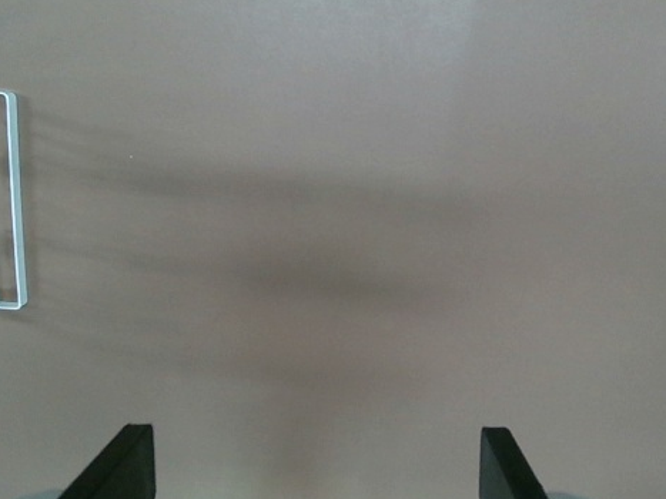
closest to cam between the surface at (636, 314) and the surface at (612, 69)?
the surface at (612, 69)
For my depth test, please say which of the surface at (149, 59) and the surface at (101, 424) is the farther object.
the surface at (101, 424)
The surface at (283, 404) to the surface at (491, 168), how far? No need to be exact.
35 cm
